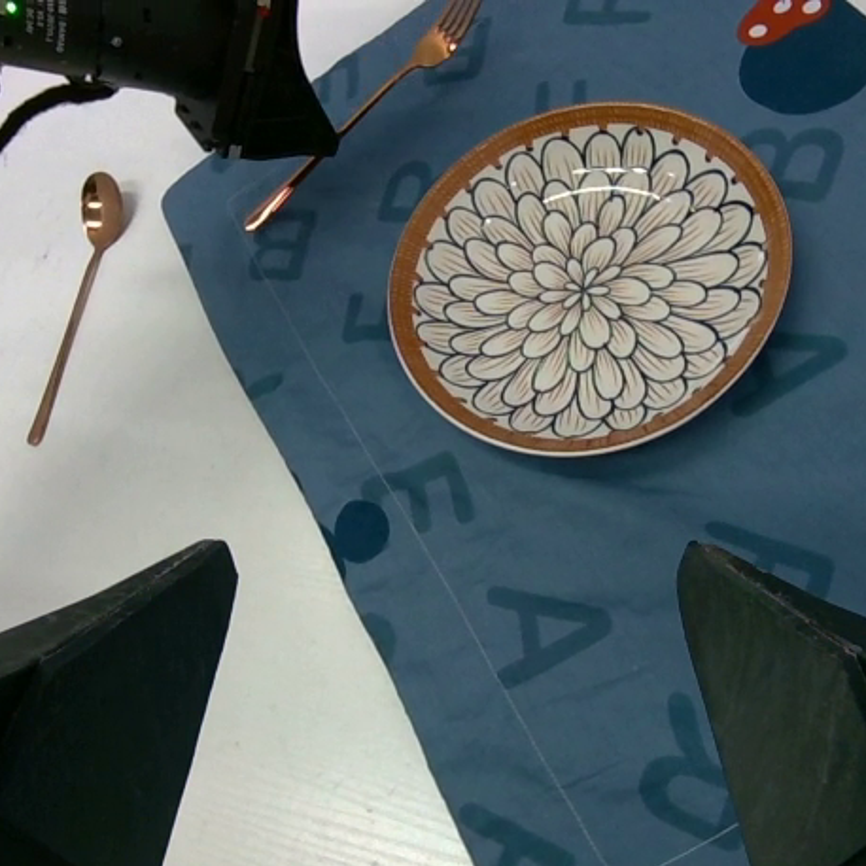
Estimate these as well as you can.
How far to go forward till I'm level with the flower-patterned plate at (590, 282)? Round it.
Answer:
25 centimetres
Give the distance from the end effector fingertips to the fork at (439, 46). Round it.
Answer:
42 centimetres
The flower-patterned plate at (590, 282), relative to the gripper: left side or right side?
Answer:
Right
